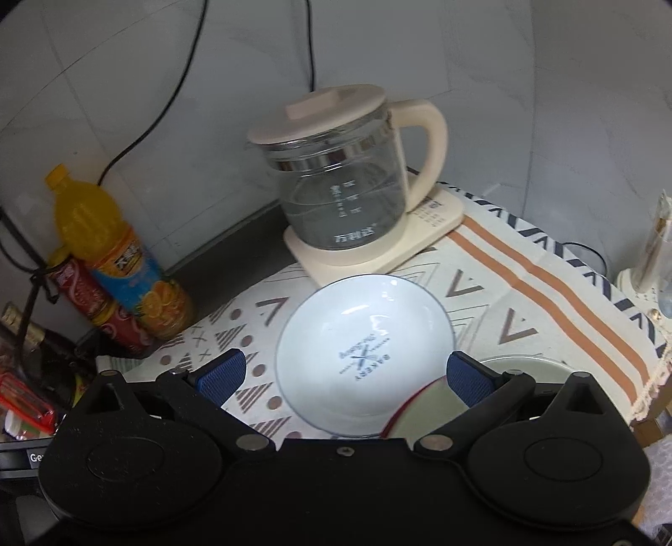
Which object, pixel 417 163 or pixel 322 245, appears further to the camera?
pixel 417 163

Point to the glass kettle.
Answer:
[340,185]

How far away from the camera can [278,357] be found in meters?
0.290

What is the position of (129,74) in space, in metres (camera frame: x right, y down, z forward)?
(-0.251, -0.237, 0.240)

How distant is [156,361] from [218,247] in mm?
187

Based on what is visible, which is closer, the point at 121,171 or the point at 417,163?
the point at 121,171

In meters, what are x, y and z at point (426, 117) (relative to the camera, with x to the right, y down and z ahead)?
(0.087, -0.170, 0.294)

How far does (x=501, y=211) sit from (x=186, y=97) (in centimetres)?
43.7

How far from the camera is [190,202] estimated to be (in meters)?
0.384

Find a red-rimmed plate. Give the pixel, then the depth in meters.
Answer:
(423, 409), 0.169 meters

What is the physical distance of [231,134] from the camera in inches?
14.33

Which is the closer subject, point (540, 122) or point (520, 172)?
point (540, 122)

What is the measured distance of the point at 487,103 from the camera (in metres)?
0.578

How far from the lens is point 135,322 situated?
361 millimetres

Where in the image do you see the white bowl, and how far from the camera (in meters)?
[365, 355], 0.302 meters

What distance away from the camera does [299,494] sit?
0.043 meters

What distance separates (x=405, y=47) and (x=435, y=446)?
21.65 inches

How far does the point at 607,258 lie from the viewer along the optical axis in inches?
28.53

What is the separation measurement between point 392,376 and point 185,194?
0.344m

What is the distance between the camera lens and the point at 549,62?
54.0cm
